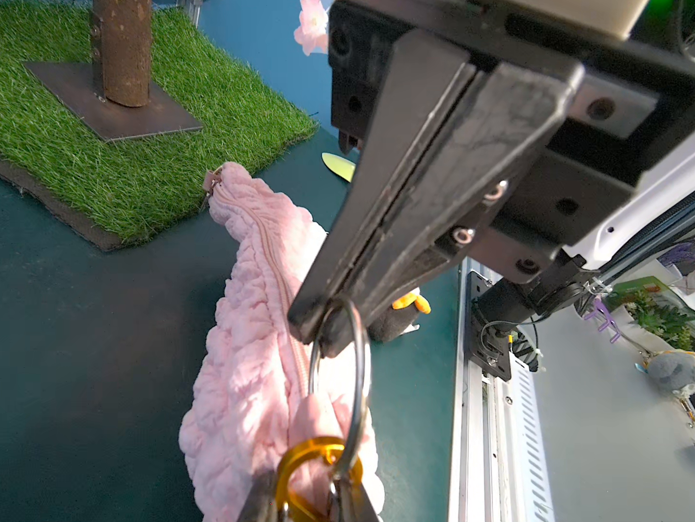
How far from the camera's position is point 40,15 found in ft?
1.203

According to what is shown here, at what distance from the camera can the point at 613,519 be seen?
38.2 centimetres

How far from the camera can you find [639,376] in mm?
666

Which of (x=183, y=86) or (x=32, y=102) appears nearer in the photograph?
(x=32, y=102)

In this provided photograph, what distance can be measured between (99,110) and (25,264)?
0.198 m

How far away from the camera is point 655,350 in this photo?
733 mm

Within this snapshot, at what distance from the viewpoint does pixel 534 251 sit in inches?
5.04

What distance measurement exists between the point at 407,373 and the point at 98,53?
1.469 feet

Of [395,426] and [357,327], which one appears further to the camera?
[395,426]

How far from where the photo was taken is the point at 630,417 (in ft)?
1.799

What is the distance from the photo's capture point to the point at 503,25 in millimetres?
99

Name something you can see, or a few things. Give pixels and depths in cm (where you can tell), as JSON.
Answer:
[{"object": "gold carabiner", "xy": [308, 443], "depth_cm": 8.9}, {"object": "silver ring", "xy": [362, 370]}]

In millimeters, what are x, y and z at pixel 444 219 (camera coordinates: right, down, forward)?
(25, -10, 91)

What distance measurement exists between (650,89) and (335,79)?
0.297ft

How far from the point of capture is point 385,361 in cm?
34.2

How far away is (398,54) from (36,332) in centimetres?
25.7

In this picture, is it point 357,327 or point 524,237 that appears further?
point 524,237

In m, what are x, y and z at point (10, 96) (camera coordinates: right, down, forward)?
(-0.318, -0.145, 0.285)
